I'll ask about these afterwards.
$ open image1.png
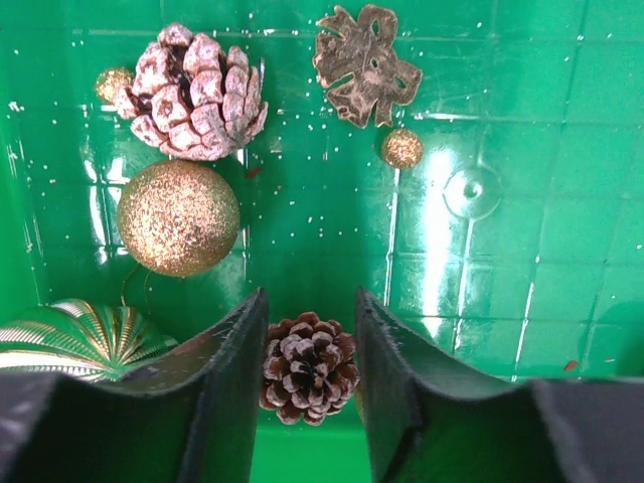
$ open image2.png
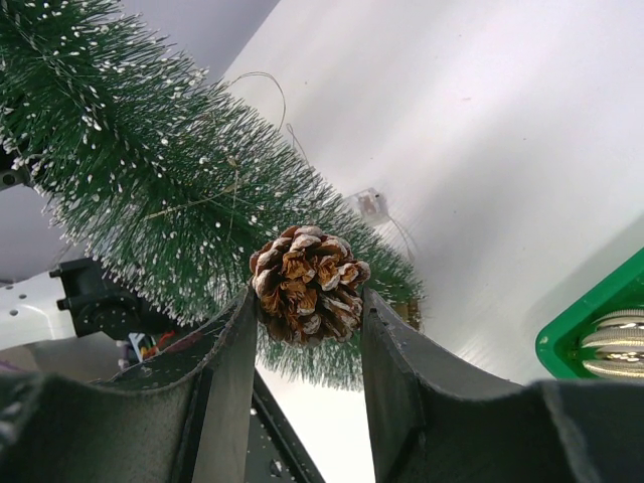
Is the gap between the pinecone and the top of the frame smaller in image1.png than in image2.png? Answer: Yes
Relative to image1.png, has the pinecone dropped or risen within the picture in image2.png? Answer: Dropped
